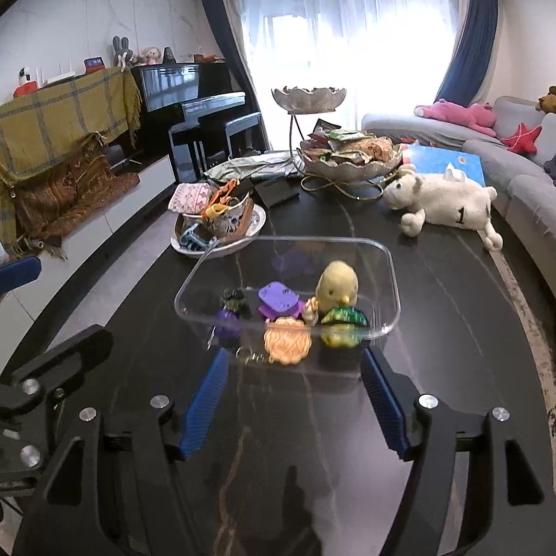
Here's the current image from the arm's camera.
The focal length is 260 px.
From the camera's own point of view, is the white plush sheep toward its left or right?
right
To push the dark small toy at (x=234, y=300) closer to the white plush sheep, which way in the camera image should the gripper shove it, right or left?
right
If every pixel's y is replaced by the image height minus y, which side of the yellow chick does the dark small toy at (x=234, y=300) land on, right or left?
left
In image coordinates where y increases downward, which object has the smaller y value: the white plush sheep or the dark small toy at (x=234, y=300)?
the white plush sheep
